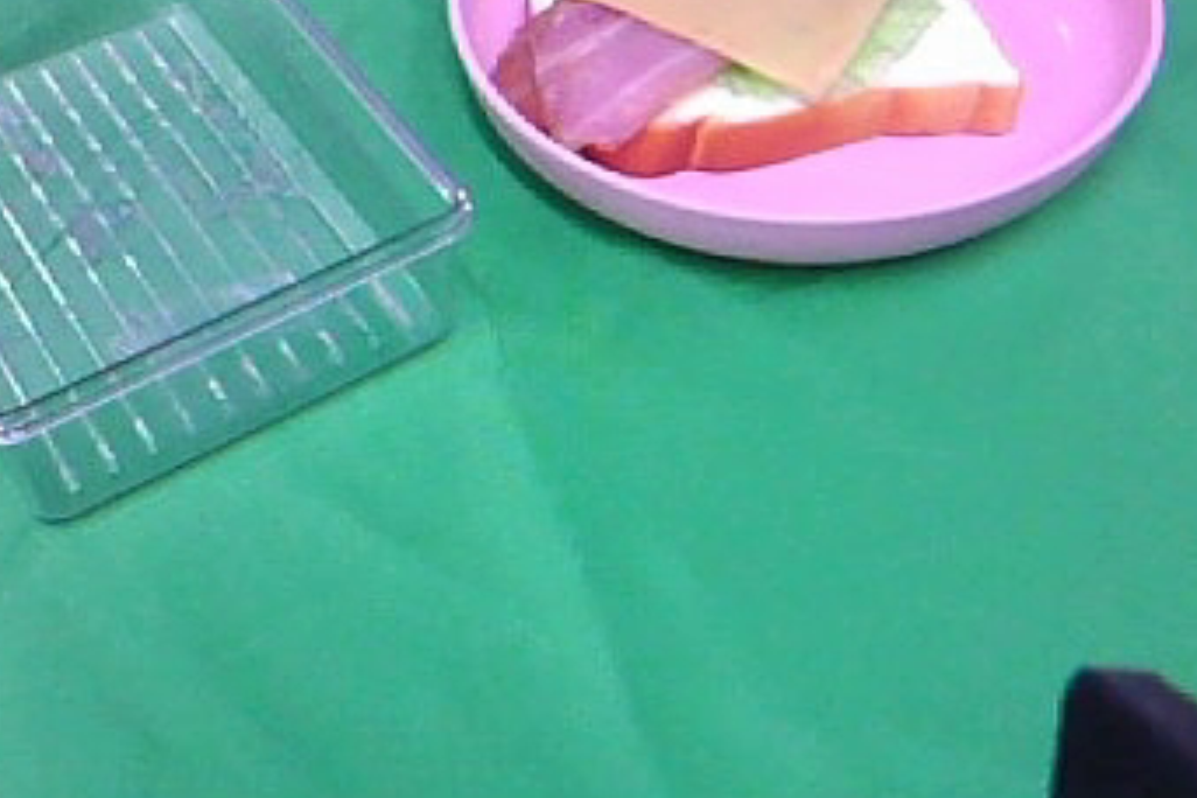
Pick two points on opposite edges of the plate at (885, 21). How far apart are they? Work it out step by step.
True span ≈ 20.9 cm
Opposite edges: (449, 21), (1163, 21)
Span in pixels = 1163 - 449 = 714 px
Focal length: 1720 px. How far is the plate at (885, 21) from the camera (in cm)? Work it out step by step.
Distance from the camera = focal length * true span / span in pixels = 1720 * 20.9 / 714 = 50.3 cm
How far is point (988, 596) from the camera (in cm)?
41.5
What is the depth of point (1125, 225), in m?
0.492
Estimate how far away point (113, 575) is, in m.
0.426
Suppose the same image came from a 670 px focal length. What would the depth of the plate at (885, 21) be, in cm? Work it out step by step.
Distance from the camera = focal length * true span / span in pixels = 670 * 20.9 / 714 = 19.6 cm
